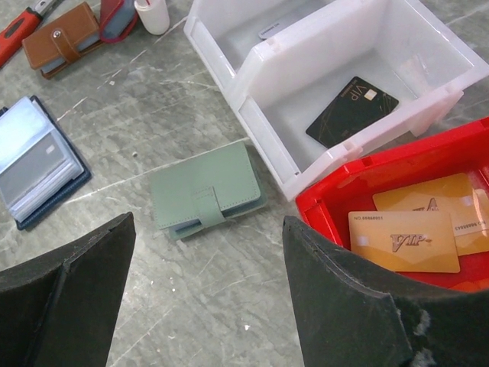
Prompt: How far does the hand need to go straight ahead to be even with the grey-green wallet? No need to be exact.
Response: around 12cm

Prompt: Sideways adjustment for the card holder at (66, 40)? No need to be exact.
Response: 20cm to the left

Prompt: From the camera, how far is the red plastic bin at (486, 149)? No need to be exact.
Response: around 28cm

Prompt: Please report the left/right offset of the red plastic bin from the gripper. No need to be exact.
Response: 23cm to the right

Prompt: How far away along the pointing direction is the card holder at (66, 40) from the gripper fingertips? No need to be exact.
Response: around 34cm

